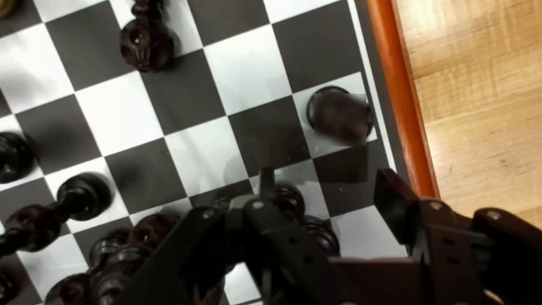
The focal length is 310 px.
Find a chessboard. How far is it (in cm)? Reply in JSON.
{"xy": [178, 130], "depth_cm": 18.3}
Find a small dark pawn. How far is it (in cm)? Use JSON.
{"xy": [15, 153], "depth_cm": 17.8}
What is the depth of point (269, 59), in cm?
17.3
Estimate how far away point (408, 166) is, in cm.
18.5
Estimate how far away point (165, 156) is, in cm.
18.6
